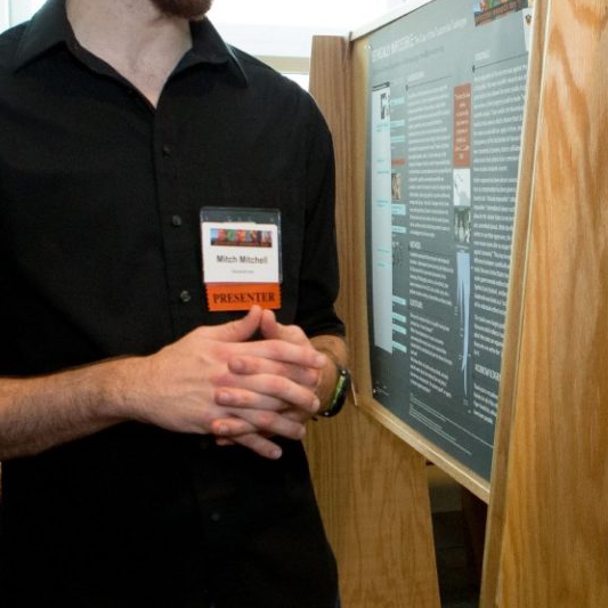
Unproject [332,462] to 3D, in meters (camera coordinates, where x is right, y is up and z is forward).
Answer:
(0.07, -0.41, 2.62)

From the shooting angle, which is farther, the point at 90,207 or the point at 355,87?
the point at 355,87

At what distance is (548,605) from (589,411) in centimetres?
26

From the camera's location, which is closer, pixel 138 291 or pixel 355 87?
pixel 138 291

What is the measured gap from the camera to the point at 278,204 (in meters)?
1.37

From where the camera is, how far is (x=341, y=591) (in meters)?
2.74

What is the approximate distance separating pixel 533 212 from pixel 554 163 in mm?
64

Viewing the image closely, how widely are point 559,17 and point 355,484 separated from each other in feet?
5.57

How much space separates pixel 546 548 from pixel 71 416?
608 mm

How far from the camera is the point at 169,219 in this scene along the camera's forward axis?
1266 millimetres

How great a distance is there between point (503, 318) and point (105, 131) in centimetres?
73

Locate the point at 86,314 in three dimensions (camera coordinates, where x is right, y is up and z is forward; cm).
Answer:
(-26, -1, 123)

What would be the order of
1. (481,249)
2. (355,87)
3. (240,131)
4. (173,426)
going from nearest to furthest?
(173,426), (240,131), (481,249), (355,87)

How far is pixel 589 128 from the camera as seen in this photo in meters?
1.20

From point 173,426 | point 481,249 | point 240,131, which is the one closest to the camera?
point 173,426

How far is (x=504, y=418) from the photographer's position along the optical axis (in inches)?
51.1

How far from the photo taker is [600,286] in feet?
3.98

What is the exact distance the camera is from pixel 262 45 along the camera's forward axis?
4.65 meters

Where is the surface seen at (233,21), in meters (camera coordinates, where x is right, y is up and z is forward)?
(-0.32, 1.27, 4.60)

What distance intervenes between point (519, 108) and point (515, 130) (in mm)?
33

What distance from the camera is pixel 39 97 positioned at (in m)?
1.26

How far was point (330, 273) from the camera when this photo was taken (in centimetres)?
149

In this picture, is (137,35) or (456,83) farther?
(456,83)
